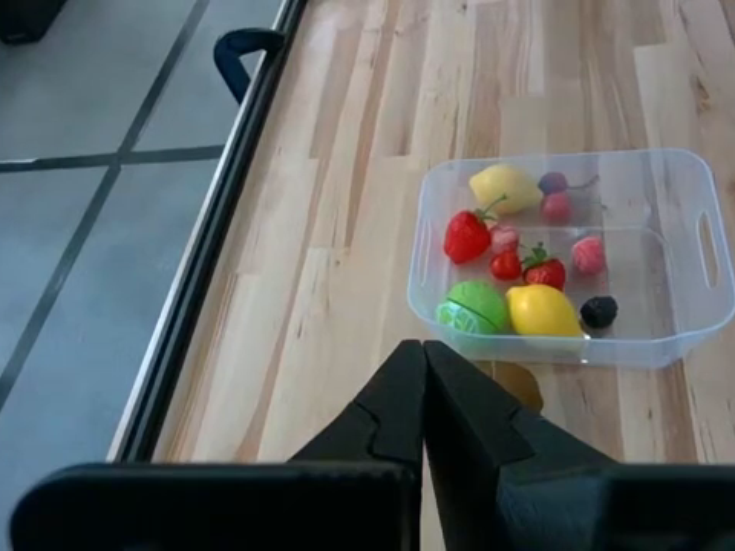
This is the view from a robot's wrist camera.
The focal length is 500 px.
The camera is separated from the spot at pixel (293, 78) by 625 millimetres.
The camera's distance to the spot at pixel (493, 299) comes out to 378 millimetres.
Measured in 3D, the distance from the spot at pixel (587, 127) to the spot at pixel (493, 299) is 217 millimetres.
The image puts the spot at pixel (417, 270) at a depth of 393 millimetres.
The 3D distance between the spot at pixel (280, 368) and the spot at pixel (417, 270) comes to 142 millimetres.
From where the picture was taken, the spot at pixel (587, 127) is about 469 millimetres away.
